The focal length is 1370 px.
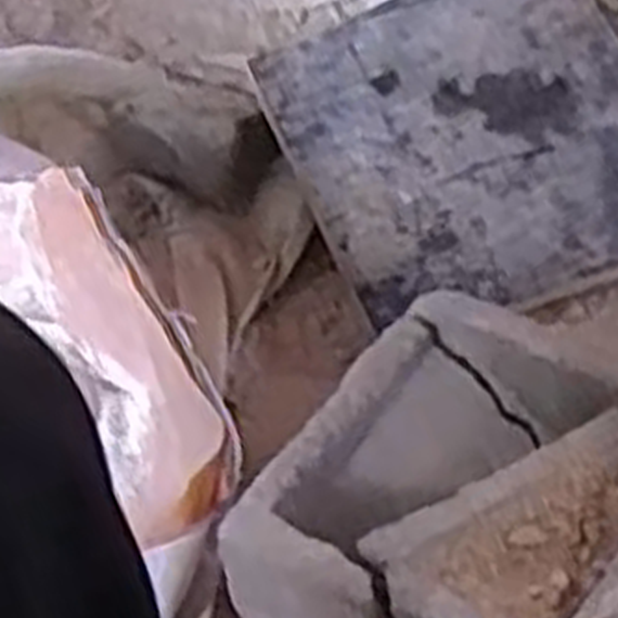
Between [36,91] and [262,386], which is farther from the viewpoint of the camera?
[36,91]

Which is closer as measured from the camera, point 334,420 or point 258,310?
point 334,420

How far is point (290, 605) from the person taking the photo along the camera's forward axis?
2.228 feet

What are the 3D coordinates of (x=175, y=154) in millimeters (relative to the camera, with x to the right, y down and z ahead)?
(-94, -108, 957)

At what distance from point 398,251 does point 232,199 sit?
0.499ft

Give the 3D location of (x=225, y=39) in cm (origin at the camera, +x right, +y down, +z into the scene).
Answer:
(-6.6, -21.2, 107.7)

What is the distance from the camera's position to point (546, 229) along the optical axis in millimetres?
892

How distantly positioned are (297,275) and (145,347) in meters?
0.152

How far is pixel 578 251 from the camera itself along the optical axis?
2.915 feet

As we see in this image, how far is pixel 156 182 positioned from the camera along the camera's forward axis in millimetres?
990

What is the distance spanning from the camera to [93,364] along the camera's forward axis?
33.78 inches

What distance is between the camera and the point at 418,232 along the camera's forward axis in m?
0.897

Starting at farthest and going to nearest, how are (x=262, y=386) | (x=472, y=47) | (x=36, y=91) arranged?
(x=36, y=91), (x=472, y=47), (x=262, y=386)

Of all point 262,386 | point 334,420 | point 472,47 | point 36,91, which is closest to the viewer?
point 334,420

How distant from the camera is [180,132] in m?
0.941

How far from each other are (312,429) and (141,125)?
1.033 feet

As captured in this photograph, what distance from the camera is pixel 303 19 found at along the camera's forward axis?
1.085 meters

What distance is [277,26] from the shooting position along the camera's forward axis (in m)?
1.087

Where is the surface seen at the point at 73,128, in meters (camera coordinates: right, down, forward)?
(-0.179, -0.137, 1.040)

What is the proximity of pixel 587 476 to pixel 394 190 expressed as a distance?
0.282 metres

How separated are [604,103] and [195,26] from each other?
13.42 inches

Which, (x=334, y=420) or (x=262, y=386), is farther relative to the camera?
(x=262, y=386)

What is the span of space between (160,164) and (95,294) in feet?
0.698
